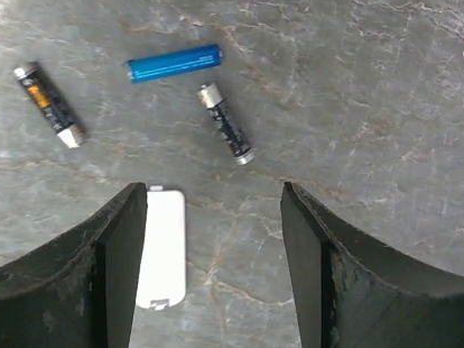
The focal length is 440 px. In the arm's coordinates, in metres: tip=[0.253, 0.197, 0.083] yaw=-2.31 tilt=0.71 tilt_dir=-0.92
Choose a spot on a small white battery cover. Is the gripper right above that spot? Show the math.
Small white battery cover: pixel (163, 246)
Spot straight below the gripper: (191, 148)
Error right in the picture ≈ -0.015 m
Error up in the picture ≈ -0.049 m
Picture right, in the arm's axes = (cos(yaw), sin(yaw)) = (cos(-2.31), sin(-2.31)) = (-0.674, -0.739)
Picture up, in the arm's axes = (-sin(yaw), cos(yaw)) = (0.739, -0.674)
Move = error right * picture right + error up * picture up = -0.015 * (-0.674, -0.739) + (-0.049) * (0.739, -0.674) = (-0.026, 0.044) m
Goal = tip + move = (0.253, 0.197) + (-0.026, 0.044) = (0.227, 0.241) m
Length of the move = sqrt((-0.026)^2 + 0.044^2) = 0.051 m
Lined up (within 0.02 m)? 0.051 >= 0.02, so no
